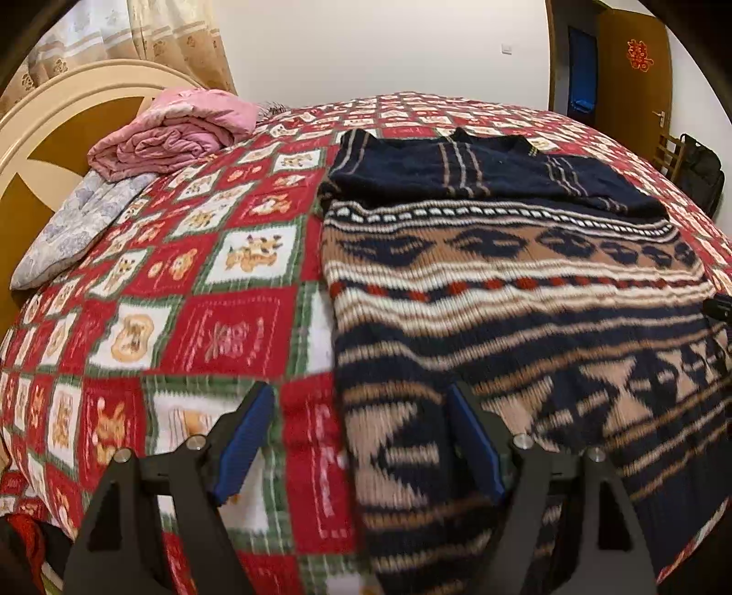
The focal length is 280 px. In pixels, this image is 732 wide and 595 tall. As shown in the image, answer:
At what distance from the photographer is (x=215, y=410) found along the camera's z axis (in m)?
0.126

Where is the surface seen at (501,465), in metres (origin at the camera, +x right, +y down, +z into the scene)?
(0.041, 0.043, 0.063)

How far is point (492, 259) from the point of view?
0.167 metres

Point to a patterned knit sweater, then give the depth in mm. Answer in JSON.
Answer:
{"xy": [503, 311], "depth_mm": 137}

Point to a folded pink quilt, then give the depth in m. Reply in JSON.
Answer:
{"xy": [174, 133], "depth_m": 0.497}

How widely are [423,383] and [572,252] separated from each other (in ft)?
0.553

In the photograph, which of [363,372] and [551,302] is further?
[551,302]

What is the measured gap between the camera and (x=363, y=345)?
12.4 centimetres

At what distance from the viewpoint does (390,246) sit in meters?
0.187

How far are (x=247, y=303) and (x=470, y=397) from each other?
0.489 ft

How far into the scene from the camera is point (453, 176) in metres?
0.248

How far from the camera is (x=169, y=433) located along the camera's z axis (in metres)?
0.122

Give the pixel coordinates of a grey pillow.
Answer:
(78, 219)

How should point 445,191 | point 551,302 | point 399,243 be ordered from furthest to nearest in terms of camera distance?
point 445,191 > point 399,243 > point 551,302

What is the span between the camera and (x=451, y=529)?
0.075 m

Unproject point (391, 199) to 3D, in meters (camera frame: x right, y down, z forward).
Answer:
(0.030, -0.099, 0.232)

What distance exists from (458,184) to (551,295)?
0.498 ft

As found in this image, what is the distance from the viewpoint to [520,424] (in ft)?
0.325

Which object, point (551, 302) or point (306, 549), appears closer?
point (306, 549)

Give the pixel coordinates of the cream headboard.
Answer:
[68,96]

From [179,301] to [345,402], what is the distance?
165 millimetres
